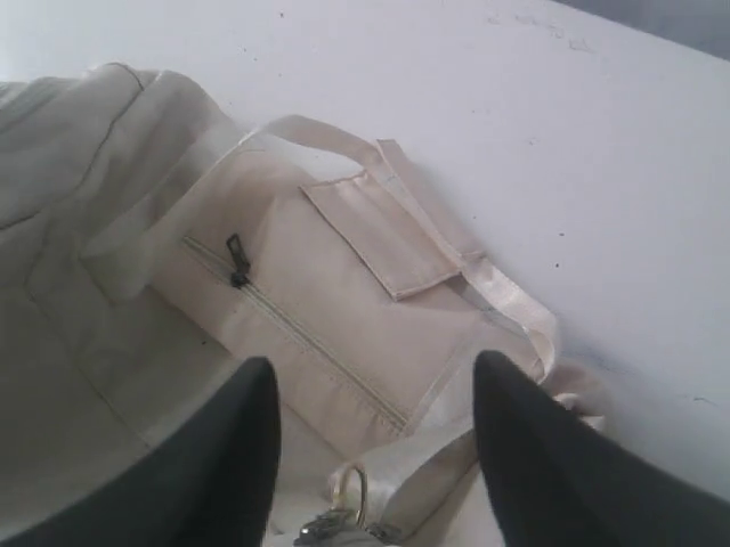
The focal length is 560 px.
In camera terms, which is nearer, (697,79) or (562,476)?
(562,476)

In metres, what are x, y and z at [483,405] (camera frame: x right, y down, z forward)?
(0.023, 0.030, 0.109)

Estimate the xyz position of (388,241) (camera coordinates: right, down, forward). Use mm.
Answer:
(15, -4, 344)

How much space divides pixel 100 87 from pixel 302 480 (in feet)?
0.791

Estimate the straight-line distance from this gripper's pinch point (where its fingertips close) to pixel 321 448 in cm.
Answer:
20.8

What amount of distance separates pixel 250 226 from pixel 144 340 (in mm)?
93

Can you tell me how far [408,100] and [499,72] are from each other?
0.248 ft

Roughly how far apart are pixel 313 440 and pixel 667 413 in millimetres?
202

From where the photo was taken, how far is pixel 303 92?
45.8 centimetres

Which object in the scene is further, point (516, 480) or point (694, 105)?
point (694, 105)

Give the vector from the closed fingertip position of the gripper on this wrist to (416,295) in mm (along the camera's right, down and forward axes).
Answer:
(29, -6, 210)

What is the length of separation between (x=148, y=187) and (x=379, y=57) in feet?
0.745

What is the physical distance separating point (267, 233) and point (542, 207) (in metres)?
0.188

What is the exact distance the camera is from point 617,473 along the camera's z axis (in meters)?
0.072

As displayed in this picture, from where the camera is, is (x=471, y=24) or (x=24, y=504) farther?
(x=471, y=24)

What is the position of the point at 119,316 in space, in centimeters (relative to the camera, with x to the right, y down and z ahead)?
(-14.6, 4.1, 33.7)

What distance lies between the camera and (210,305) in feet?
1.138

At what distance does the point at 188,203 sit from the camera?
0.343 metres

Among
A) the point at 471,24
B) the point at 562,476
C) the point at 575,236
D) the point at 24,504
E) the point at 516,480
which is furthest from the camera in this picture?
the point at 471,24

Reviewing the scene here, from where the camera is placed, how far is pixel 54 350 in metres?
0.309

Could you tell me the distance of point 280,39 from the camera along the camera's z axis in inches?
19.22

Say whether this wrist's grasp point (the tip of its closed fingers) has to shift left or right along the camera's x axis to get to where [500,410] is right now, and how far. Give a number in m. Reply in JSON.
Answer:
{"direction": "right", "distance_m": 0.022}

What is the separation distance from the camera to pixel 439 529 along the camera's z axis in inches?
10.56

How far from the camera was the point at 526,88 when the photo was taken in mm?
439

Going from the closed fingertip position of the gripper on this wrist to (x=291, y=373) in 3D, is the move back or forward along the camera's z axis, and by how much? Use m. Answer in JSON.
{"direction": "forward", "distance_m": 0.206}

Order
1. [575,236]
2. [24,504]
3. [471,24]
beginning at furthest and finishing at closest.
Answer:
1. [471,24]
2. [575,236]
3. [24,504]

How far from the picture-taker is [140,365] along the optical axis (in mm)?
336
